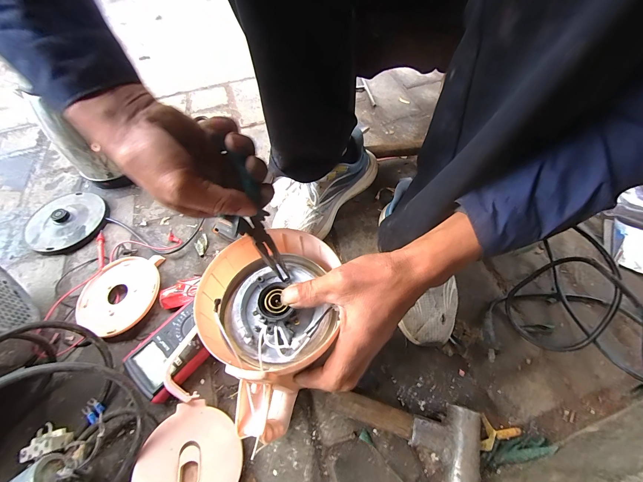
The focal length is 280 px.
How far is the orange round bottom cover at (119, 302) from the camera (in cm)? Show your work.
Endpoints: (85, 328), (162, 257)
Physical size ~ 17.9 cm
Size in pixels = sqrt((162 - 85)**2 + (328 - 257)**2) = 105 px
Depth = focal length * physical size / size in pixels = 280 * 17.9 / 105 = 47.7 cm
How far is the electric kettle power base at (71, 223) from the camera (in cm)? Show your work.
Endpoints: (25, 241), (108, 205)
Physical size ~ 18.0 cm
Size in pixels = sqrt((108 - 25)**2 + (241 - 205)**2) = 90 px
Depth = focal length * physical size / size in pixels = 280 * 18.0 / 90 = 56.0 cm
